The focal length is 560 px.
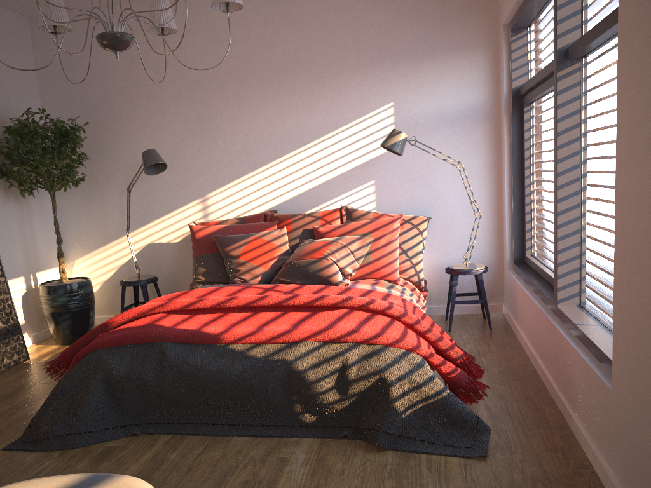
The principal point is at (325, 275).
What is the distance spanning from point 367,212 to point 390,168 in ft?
1.56

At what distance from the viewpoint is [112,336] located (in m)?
3.16

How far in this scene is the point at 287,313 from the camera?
10.4 feet

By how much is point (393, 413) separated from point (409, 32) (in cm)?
335

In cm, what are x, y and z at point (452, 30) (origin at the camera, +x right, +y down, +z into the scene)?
(104, -200, 460)

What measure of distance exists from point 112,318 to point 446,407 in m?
1.98

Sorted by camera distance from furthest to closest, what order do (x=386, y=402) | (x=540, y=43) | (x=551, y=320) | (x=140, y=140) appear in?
(x=140, y=140) > (x=540, y=43) > (x=551, y=320) > (x=386, y=402)

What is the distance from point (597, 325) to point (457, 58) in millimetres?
2761

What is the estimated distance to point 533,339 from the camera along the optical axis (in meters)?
3.67

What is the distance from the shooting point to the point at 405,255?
4499 mm

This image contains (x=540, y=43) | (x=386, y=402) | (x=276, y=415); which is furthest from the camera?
(x=540, y=43)

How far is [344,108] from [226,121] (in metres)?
1.07

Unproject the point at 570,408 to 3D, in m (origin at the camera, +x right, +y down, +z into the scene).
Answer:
(1.21, 0.66, 2.77)

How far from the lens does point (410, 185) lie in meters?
4.88

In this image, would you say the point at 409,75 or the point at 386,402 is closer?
the point at 386,402

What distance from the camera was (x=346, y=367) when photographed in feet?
9.28

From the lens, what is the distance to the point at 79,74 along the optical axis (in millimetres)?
5175

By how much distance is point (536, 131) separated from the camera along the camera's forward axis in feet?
13.6

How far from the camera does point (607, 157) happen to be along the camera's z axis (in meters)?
2.60

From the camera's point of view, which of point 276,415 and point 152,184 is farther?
point 152,184

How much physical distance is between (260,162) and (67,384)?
2.70 m

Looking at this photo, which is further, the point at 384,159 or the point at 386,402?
the point at 384,159

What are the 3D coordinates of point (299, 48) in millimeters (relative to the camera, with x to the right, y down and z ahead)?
(-226, -1939, 4819)
